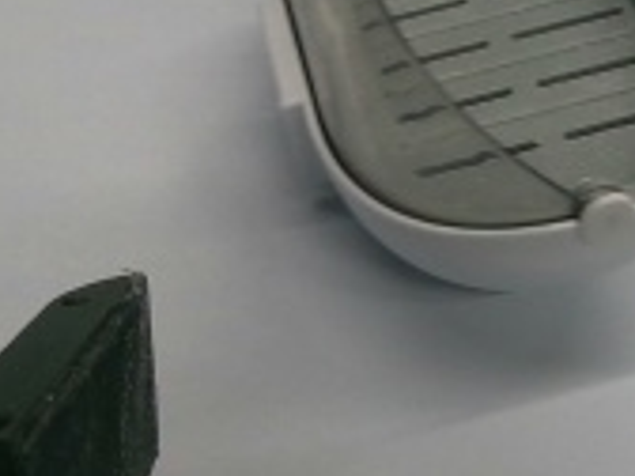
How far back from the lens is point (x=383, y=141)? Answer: 167 mm
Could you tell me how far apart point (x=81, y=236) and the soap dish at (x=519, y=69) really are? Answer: 105 mm
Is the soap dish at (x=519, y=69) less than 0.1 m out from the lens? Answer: no
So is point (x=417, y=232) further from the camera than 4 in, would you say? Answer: yes
